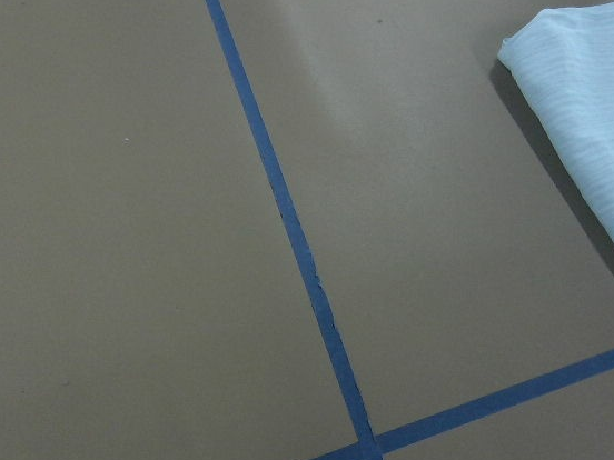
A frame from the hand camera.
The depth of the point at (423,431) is 281 millimeters.
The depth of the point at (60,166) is 328 millimeters.
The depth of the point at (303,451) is 270 millimeters.
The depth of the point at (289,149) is 350 millimeters.
